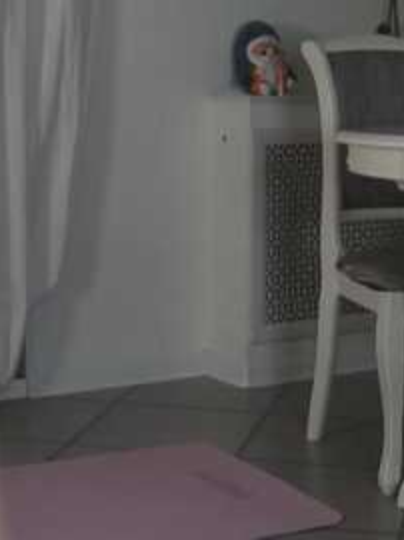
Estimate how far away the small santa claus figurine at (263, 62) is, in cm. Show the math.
Opposite edges: (262, 20), (262, 96)
Actual size ≈ 19.5 cm
Apparent size = 96 - 20 = 76 px
Focal length ≈ 1200 px
Distance from the camera = focal length · actual size / apparent size = 1200 · 19.5 / 76 = 307.9 cm
